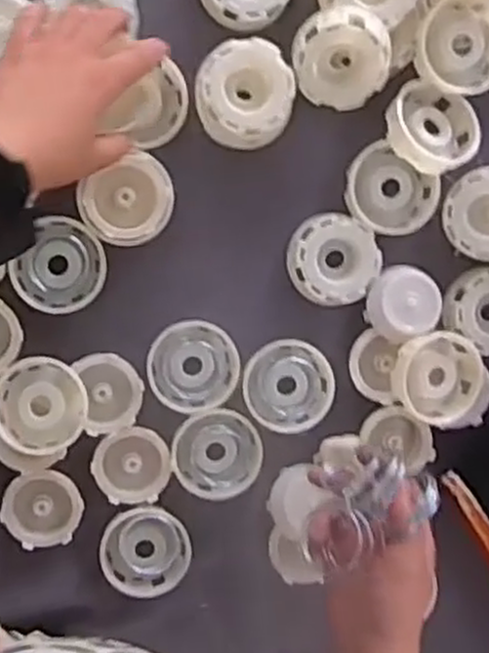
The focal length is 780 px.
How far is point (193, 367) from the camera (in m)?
0.56
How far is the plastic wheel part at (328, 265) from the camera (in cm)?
56.6
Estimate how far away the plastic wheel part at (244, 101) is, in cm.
53.7
